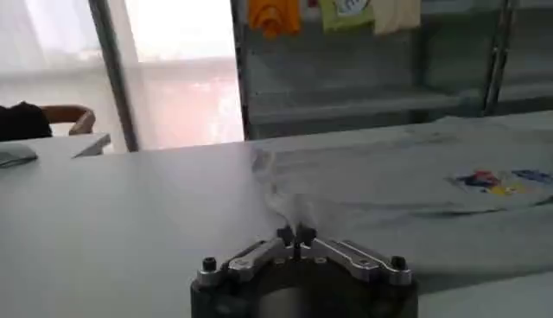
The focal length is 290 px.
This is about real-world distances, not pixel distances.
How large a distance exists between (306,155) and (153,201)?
256 mm

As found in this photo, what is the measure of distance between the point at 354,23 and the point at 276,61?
48.0 cm

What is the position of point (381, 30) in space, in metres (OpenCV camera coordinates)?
(0.386, -0.489, 1.052)

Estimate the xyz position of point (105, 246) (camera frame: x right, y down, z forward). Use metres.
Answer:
(-0.182, 0.089, 0.300)

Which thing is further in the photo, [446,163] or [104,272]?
[446,163]

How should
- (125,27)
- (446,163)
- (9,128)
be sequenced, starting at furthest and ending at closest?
(125,27)
(9,128)
(446,163)

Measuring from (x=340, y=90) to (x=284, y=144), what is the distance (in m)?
0.985

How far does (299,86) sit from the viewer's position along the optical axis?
4.842 ft

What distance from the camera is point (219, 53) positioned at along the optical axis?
1.567 m

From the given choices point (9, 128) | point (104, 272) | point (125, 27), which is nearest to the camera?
point (104, 272)

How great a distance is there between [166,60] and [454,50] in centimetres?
143.1

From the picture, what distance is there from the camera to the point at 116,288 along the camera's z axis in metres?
0.245

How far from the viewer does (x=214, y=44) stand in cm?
155.2

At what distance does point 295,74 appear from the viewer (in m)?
1.449

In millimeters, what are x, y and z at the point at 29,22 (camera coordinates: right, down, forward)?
(-1279, -721, 1467)

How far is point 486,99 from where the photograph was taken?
1.113m

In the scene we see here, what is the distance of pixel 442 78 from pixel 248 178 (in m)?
1.281

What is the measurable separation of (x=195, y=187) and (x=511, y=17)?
1241 millimetres

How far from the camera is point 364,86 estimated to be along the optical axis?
4.933 feet

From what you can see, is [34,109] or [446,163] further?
[34,109]

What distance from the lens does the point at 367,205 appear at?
0.339 meters

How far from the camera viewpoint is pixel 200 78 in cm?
161.3

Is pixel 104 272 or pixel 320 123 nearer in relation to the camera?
pixel 104 272
